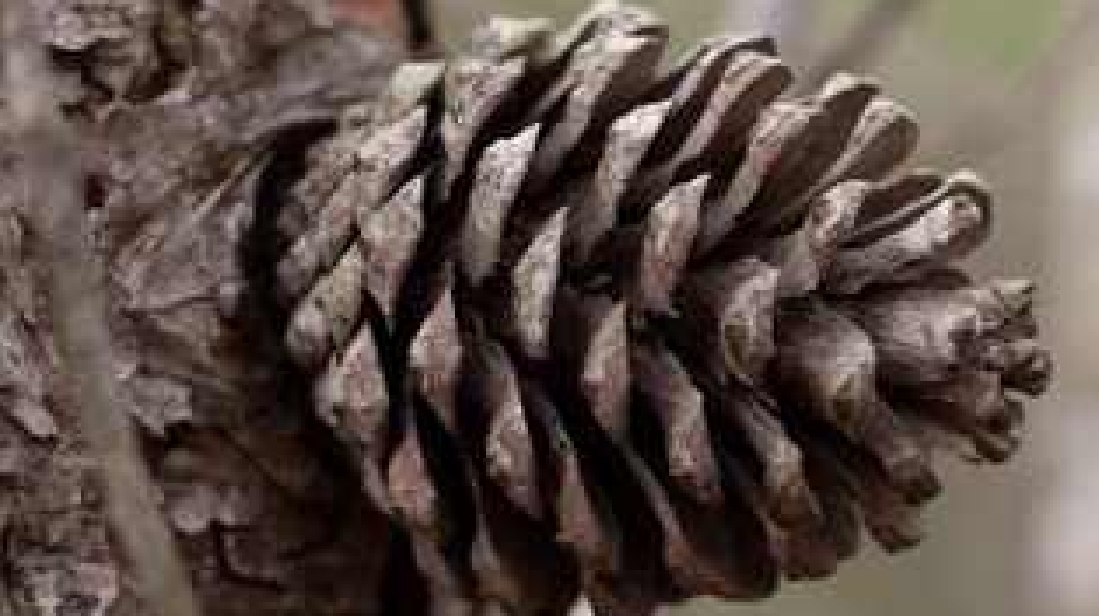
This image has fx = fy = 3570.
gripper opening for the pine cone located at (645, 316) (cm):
4.9
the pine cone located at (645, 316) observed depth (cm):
30.9
